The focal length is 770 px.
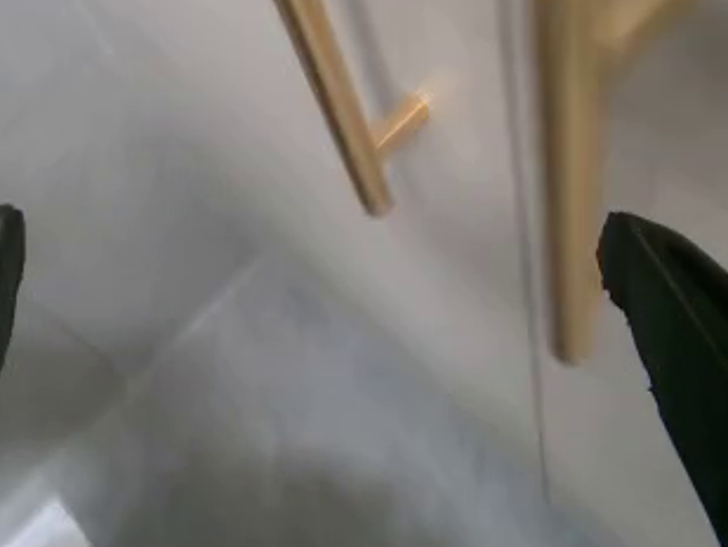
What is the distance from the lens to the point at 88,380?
2.862ft

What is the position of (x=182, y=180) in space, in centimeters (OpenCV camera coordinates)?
(-19.0, -9.7, 78.5)

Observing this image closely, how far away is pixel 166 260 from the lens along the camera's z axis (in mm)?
841

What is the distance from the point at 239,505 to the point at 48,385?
252 millimetres

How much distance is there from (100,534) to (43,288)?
29.8 centimetres

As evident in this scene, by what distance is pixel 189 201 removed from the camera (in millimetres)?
809

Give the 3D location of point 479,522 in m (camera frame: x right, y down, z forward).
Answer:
(0.106, 0.236, 0.761)

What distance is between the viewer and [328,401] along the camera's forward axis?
0.847m

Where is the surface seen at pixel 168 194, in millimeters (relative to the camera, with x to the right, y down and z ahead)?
(-205, -83, 783)

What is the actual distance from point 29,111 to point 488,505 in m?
0.557

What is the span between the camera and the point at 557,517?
75.3cm

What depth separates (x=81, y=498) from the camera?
34.43 inches

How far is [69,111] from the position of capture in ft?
2.116

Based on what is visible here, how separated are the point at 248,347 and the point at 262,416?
85 millimetres

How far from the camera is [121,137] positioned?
697 millimetres

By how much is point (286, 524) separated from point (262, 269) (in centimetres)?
30.0

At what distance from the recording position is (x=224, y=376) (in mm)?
889

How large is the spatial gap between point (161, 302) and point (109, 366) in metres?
0.099
